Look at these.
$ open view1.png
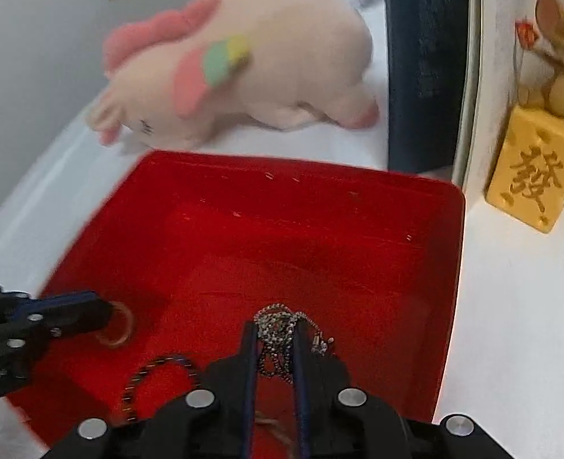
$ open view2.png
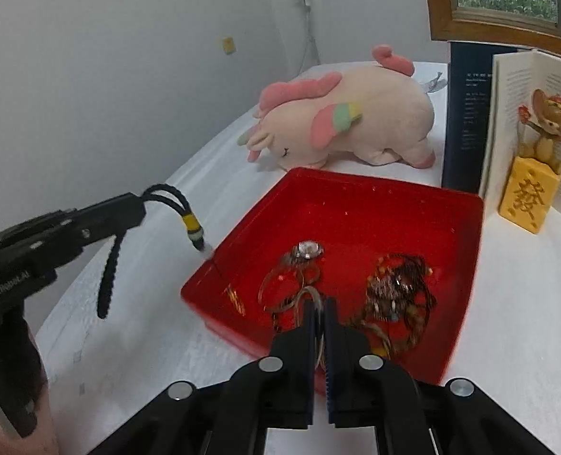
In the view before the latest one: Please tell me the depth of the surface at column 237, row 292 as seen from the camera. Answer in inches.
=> ~9.9 inches.
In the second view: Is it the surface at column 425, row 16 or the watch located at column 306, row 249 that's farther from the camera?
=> The surface at column 425, row 16.
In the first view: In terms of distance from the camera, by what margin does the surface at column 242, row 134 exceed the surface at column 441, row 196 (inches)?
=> ~7.5 inches.
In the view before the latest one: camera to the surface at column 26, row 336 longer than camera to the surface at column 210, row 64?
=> No.
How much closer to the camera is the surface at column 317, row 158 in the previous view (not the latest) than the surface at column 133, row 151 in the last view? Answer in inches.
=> 31.2 inches.
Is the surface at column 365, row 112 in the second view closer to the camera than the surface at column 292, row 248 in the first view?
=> No.
